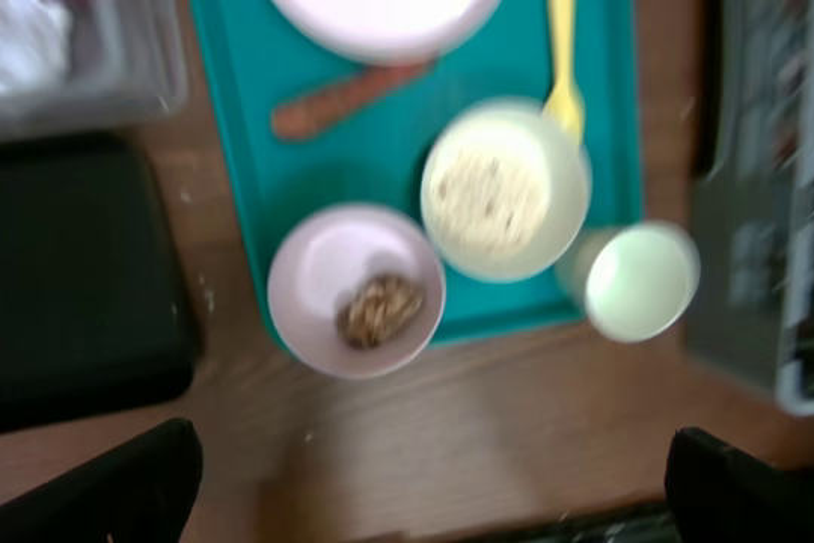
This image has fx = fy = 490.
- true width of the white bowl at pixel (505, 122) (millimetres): 118
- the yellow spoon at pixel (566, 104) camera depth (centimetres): 36.3
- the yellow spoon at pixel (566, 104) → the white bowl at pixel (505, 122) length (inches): 2.0
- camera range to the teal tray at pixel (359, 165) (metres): 0.360
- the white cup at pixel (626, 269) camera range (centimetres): 33.3
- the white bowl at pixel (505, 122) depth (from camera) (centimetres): 35.0
